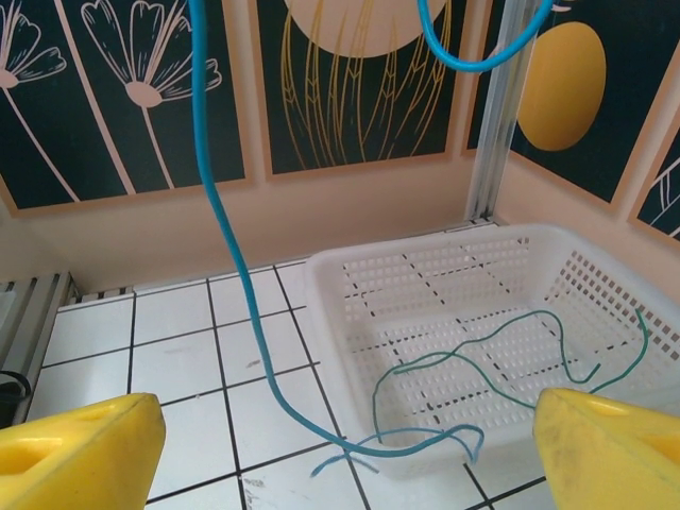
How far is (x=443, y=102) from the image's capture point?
0.68m

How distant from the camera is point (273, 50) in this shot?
1.831ft

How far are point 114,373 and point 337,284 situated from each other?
275 millimetres

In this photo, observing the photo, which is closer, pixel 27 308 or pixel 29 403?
pixel 29 403

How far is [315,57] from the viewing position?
0.58 m

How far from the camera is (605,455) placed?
0.07m

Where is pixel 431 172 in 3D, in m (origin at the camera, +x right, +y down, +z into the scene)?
(0.165, -0.155, 0.752)

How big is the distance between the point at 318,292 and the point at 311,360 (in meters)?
0.10

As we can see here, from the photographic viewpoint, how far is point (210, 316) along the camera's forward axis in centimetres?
55.2

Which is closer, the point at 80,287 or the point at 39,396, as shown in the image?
the point at 39,396

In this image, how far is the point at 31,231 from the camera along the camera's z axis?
0.57m

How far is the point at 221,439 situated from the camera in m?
0.41

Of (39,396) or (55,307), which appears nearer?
(39,396)

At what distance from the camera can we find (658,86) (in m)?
0.48

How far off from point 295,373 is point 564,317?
1.111 feet

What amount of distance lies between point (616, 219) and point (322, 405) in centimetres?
46.2

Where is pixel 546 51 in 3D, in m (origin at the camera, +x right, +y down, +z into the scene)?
(0.309, -0.310, 0.620)

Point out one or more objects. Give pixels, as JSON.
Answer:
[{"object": "thin green cable", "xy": [494, 339]}]
